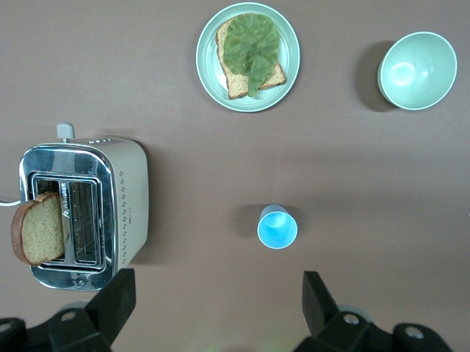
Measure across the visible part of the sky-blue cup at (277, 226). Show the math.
Real size: about 7.9 cm
Opposite edges: (258, 226), (297, 226)
Size in the image = 297 - 258 = 39 px
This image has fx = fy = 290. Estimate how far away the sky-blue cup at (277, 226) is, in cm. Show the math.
Distance = focal length * real size / size in the image = 290 * 7.9 / 39 = 58.7 cm
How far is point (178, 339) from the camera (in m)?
0.703
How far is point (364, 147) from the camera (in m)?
0.596
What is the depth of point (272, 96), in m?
0.567
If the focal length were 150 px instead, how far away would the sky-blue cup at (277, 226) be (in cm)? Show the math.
Distance = focal length * real size / size in the image = 150 * 7.9 / 39 = 30.4 cm
